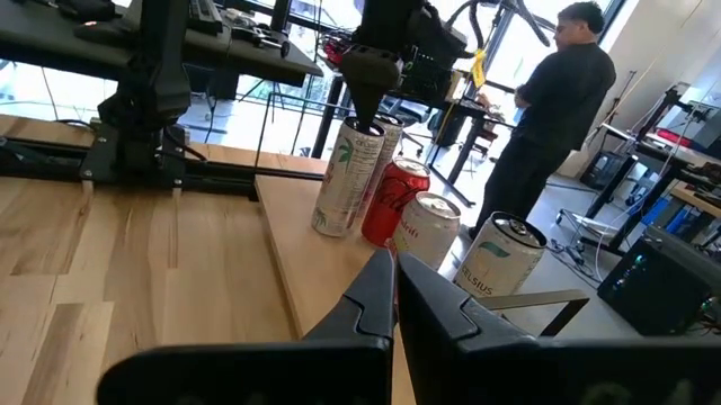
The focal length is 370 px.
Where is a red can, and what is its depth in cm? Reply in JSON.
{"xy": [407, 174], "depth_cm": 46.5}
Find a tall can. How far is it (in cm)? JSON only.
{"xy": [426, 230], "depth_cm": 38.2}
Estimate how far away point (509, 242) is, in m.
0.312
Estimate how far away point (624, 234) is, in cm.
296.4
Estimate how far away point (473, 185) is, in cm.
362.7
